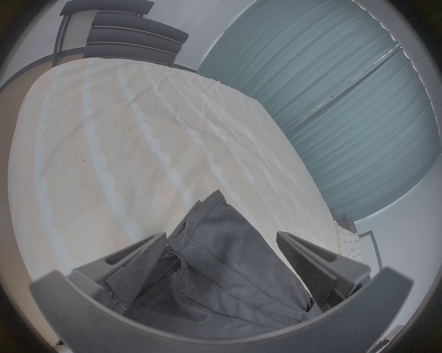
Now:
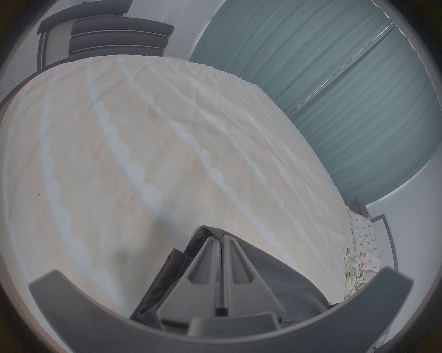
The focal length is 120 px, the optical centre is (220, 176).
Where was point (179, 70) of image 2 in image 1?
[193, 84]
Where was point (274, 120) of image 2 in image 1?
[269, 134]
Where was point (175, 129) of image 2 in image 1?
[190, 134]
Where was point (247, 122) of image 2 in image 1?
[244, 135]
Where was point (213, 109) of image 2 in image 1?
[217, 122]
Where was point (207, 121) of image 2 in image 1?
[212, 131]
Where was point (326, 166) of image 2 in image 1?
[317, 182]
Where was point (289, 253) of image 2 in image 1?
[268, 240]
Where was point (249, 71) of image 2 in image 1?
[253, 86]
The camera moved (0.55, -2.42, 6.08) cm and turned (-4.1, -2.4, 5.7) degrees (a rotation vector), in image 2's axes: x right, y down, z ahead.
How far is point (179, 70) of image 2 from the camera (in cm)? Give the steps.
Same point in image 1: (193, 84)
Lens distortion: too large to triangulate
Estimated depth ~ 26.8 cm
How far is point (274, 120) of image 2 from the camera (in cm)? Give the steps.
Same point in image 1: (269, 134)
Lens distortion: too large to triangulate
Estimated depth ~ 51.5 cm
